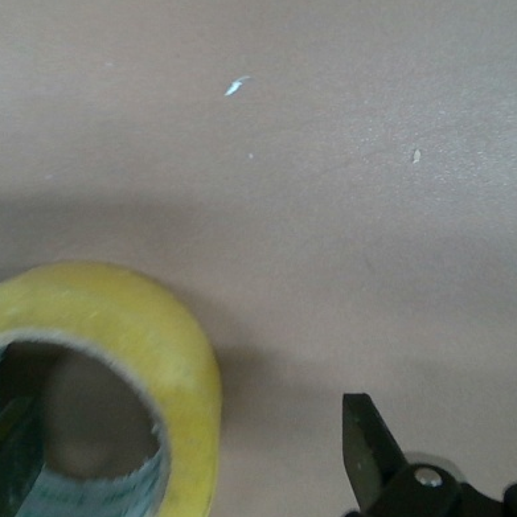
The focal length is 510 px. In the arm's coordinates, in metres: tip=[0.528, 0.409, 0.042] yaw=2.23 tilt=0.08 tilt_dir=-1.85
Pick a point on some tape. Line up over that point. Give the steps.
Tape: at (101, 310)
Where the gripper would land: (193, 405)
Offset right in the image: about -0.026 m
Offset up in the image: about 0.033 m
Image right, in the arm's axes = (cos(yaw), sin(yaw)) = (cos(2.23), sin(2.23)) = (-0.612, 0.790)
Image up, in the arm's axes = (-sin(yaw), cos(yaw)) = (-0.790, -0.612)
Move = offset right * image right + offset up * image up = -0.026 * (-0.612, 0.790) + 0.033 * (-0.790, -0.612) = (-0.010, -0.041) m
New position = tip + move = (0.528, 0.409) + (-0.010, -0.041) = (0.518, 0.368) m
Distance to move = sqrt((-0.010)^2 + (-0.041)^2) = 0.042 m
Lined up before moving (within 0.02 m)? 0.042 >= 0.02, so no
